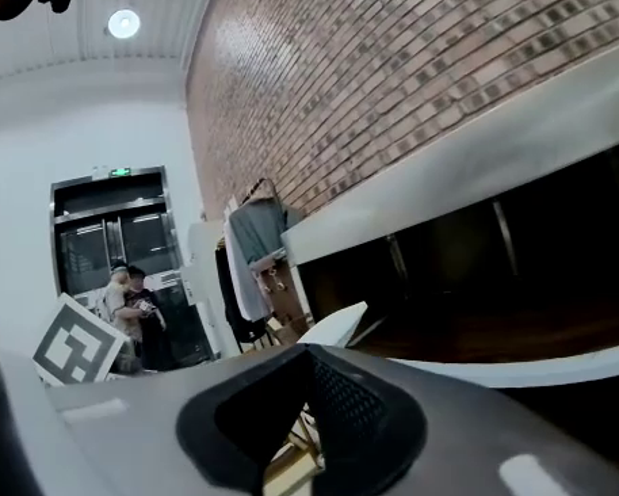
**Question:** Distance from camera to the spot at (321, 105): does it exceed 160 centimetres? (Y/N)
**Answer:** N

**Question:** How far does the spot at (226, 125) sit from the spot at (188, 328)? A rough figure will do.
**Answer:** roughly 290 centimetres

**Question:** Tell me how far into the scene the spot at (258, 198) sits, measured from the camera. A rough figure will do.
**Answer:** roughly 104 centimetres

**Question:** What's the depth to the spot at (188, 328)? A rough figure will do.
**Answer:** roughly 281 centimetres

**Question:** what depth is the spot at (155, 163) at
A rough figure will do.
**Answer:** roughly 283 centimetres

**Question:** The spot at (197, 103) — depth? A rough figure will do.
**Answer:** roughly 264 centimetres

